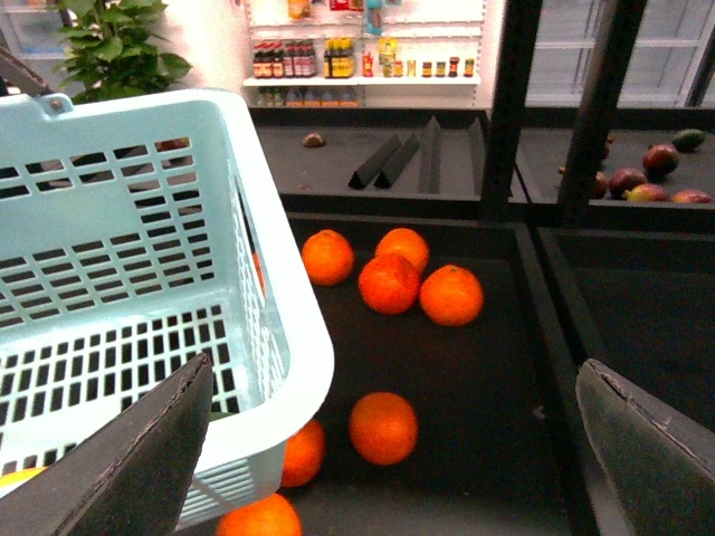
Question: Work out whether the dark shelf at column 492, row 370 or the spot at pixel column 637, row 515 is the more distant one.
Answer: the dark shelf at column 492, row 370

